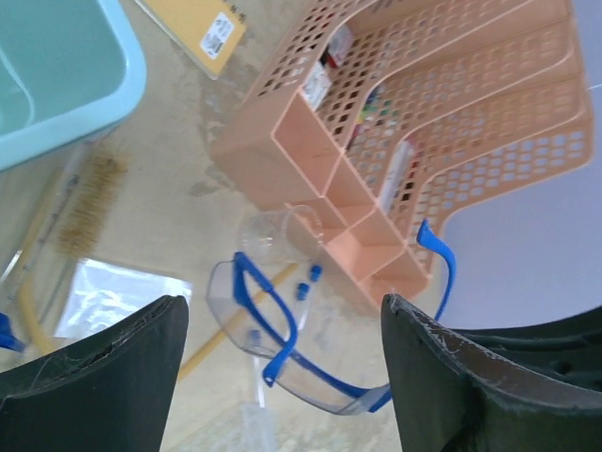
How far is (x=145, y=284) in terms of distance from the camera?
352 millimetres

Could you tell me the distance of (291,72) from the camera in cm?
43.7

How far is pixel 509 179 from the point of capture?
59.9cm

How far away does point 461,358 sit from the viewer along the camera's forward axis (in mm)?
89

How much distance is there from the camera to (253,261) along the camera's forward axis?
45.4cm

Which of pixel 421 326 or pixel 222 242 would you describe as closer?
pixel 421 326

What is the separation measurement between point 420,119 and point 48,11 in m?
0.423

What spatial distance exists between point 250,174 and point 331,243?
14.9 centimetres

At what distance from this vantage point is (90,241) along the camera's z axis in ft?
1.073

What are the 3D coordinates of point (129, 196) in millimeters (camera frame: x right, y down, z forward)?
(-142, -24, 357)

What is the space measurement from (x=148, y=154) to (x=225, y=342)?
19.1cm

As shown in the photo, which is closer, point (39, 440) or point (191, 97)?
point (39, 440)

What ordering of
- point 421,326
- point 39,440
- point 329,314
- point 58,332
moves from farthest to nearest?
point 329,314 > point 58,332 > point 421,326 > point 39,440

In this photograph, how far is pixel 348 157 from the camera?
0.578 meters

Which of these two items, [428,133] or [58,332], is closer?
[58,332]

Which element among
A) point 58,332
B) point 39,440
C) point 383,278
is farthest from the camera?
point 383,278

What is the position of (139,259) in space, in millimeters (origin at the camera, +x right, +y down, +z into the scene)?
(-135, 28, 359)

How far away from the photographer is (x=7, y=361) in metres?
0.282

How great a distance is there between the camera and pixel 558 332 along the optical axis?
0.709 feet

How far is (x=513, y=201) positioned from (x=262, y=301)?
1.815ft

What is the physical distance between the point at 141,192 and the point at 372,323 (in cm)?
39.3

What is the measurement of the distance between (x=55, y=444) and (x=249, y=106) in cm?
40.5

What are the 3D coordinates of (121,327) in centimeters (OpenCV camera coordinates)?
(-4.5, 2.6, 10.8)
